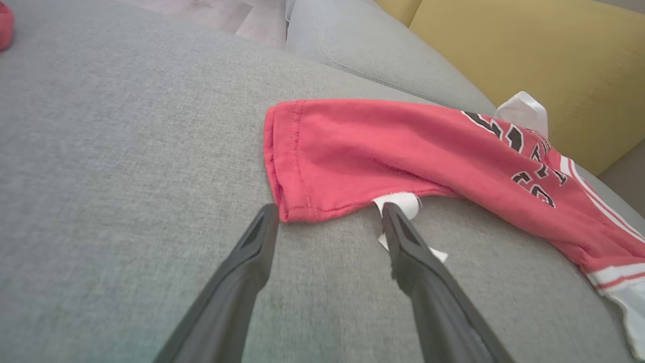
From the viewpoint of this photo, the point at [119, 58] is 193 millimetres away.
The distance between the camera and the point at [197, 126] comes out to 166 millimetres.
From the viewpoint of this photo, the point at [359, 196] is 158 millimetres away.
